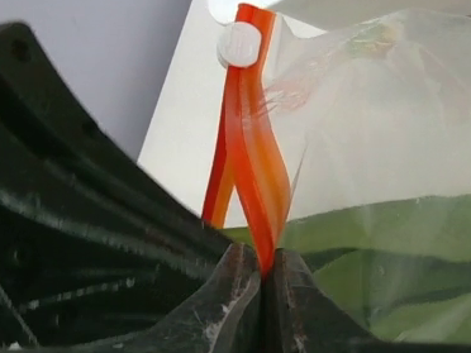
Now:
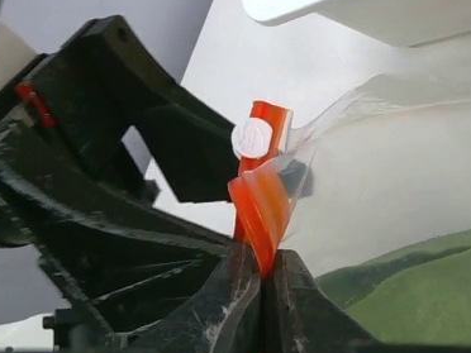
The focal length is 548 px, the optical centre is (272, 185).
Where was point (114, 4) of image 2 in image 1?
[85, 21]
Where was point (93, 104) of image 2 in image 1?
moved
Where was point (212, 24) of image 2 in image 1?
[185, 37]
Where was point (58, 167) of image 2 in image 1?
moved
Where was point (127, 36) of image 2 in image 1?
moved
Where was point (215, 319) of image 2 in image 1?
on the gripper
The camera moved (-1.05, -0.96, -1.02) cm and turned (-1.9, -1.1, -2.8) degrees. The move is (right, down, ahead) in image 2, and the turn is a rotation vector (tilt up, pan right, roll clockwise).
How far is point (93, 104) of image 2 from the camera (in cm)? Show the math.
In image 1: it moved, so can't triangulate
Depth ≈ 24.0 cm
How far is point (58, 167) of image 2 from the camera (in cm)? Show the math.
In image 1: it moved, so can't triangulate
Depth ≈ 19.3 cm
